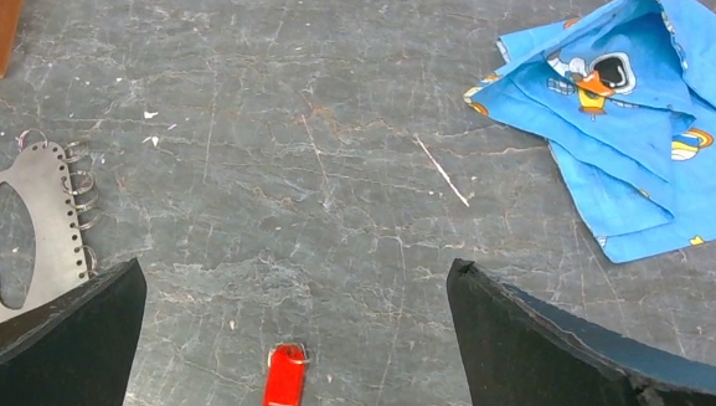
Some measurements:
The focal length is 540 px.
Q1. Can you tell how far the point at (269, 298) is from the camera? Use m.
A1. 0.36 m.

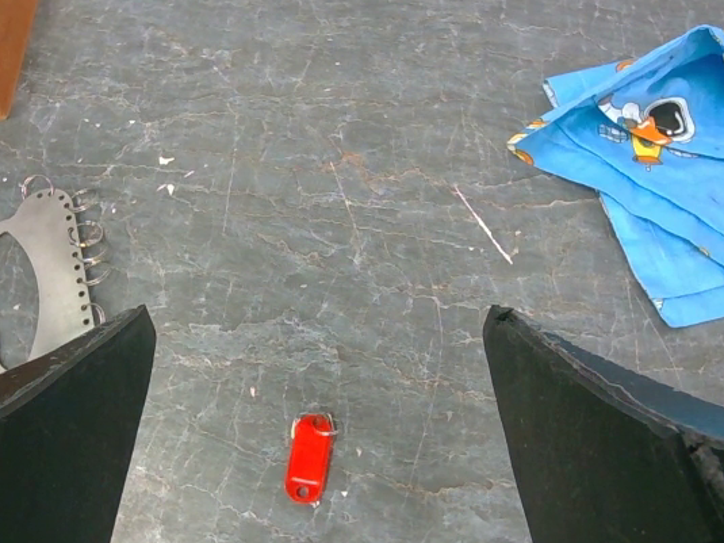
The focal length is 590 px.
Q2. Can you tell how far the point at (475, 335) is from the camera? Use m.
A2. 0.37 m.

